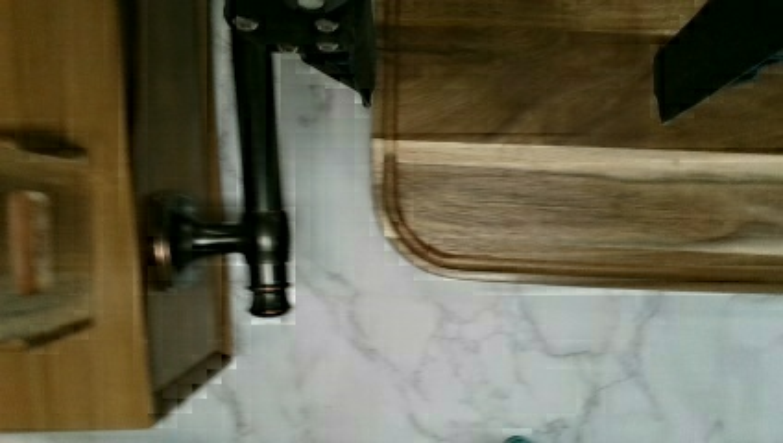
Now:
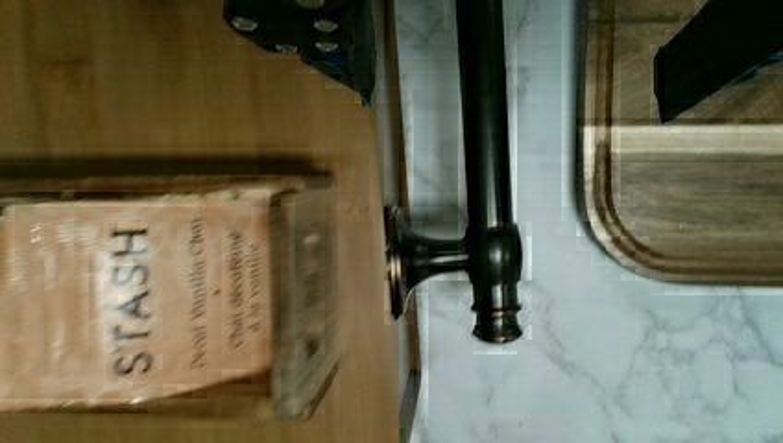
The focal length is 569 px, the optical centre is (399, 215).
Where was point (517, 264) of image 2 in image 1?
[285, 245]
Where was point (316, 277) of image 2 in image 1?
[44, 234]
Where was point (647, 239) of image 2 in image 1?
[429, 238]
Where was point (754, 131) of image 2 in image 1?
[517, 147]
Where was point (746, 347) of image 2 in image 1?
[525, 339]
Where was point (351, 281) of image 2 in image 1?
[106, 250]
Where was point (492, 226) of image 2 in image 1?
[261, 211]
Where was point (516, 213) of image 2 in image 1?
[325, 215]
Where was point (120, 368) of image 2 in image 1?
out of view
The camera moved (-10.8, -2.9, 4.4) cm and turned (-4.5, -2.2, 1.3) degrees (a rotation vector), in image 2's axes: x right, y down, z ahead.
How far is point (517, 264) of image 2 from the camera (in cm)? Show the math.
Same point in image 1: (285, 245)
Lens distortion: small
Corrected for the turn = (285, 245) rotated by (4.5, 2.2, -1.3) degrees = (308, 203)
Shift in x = 308 − 517 = -209 px
Pixels from centre = 308 − 399 = -91 px
Depth = (focal length × move right − pixels from centre × move ahead) / shift = (569 × (-10.8) − (-91) × 4.4) / (-209) = (-6145.2 − (-400.4)) / (-209) = -5744.8 / (-209) = 27.5 cm
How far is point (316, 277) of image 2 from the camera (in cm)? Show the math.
Same point in image 1: (44, 234)
Lens distortion: small
Corrected for the turn = (44, 234) rotated by (4.5, 2.2, -1.3) degrees = (74, 197)
Shift in x = 74 − 316 = -242 px
Pixels from centre = 74 − 399 = -325 px
Depth = (focal length × move right − pixels from centre × move ahead) / shift = (569 × (-10.8) − (-325) × 4.4) / (-242) = (-6145.2 − (-1430)) / (-242) = -4715.2 / (-242) = 19.5 cm
